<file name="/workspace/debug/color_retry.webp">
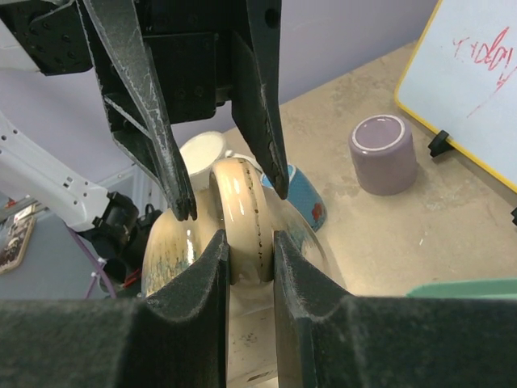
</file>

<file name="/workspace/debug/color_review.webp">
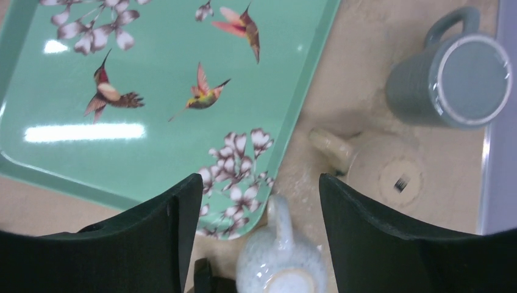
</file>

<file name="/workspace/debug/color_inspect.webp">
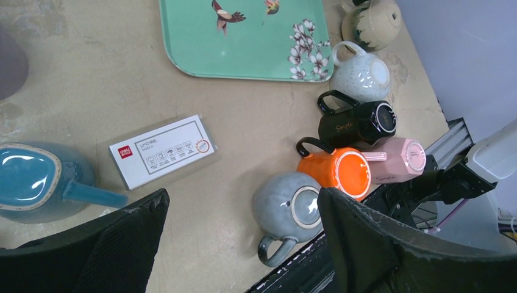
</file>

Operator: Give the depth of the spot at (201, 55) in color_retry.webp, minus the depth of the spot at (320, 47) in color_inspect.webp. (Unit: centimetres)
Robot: -32.3 cm.
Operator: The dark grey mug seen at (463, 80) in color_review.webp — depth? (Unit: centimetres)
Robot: ~27.0 cm.
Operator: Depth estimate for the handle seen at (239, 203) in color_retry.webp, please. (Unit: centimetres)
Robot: ~12.9 cm.
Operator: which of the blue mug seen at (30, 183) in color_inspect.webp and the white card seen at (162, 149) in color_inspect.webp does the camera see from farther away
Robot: The white card.
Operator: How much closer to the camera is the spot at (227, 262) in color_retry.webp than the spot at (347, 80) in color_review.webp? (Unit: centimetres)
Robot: 22.6 cm.
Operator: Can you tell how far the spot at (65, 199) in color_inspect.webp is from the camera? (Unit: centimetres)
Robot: ~22.2 cm.
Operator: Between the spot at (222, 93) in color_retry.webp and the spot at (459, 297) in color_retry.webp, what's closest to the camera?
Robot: The spot at (222, 93) in color_retry.webp.
